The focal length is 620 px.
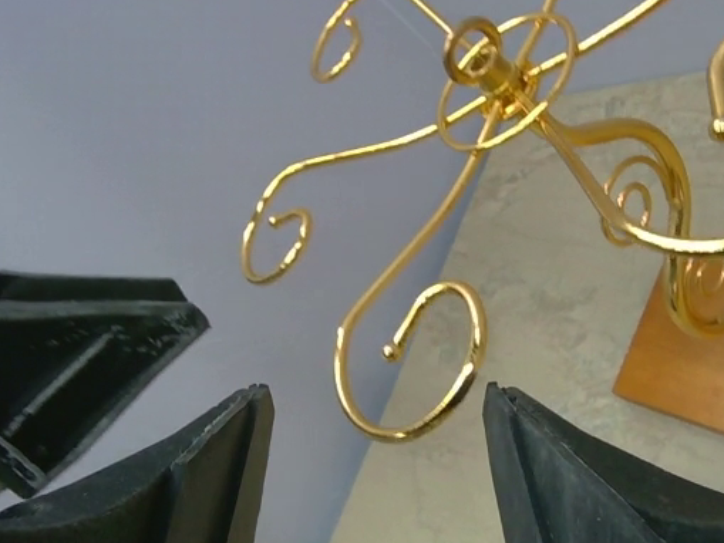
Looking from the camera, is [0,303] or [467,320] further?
[467,320]

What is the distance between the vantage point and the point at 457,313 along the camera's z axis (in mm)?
654

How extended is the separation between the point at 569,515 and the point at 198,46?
567 mm

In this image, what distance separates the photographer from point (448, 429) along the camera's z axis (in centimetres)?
59.1

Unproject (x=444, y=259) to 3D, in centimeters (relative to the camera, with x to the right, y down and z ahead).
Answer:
(9.5, -1.4, 70.8)

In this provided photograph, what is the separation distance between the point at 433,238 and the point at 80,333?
1.771ft

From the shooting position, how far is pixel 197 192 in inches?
22.70

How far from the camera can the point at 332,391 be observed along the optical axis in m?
0.667

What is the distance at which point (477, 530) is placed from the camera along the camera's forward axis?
51.8 cm

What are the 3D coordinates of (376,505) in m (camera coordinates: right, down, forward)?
(0.015, 0.236, 0.621)

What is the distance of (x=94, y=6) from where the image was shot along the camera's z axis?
518 millimetres

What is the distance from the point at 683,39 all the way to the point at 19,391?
22.22 inches

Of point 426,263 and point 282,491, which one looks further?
point 426,263

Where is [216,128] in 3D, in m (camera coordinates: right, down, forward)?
(-0.135, -0.133, 0.582)

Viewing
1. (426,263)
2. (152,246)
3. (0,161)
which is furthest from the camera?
(426,263)

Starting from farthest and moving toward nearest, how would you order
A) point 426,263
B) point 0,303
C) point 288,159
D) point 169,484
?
1. point 426,263
2. point 288,159
3. point 0,303
4. point 169,484

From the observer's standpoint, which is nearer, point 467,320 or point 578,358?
point 578,358

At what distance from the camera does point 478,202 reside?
707mm

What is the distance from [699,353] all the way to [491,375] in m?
0.201

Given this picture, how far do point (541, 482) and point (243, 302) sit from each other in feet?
1.742

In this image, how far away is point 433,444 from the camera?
0.598 m

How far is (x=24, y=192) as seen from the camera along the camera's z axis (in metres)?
0.502

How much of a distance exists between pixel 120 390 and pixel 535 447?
165 mm
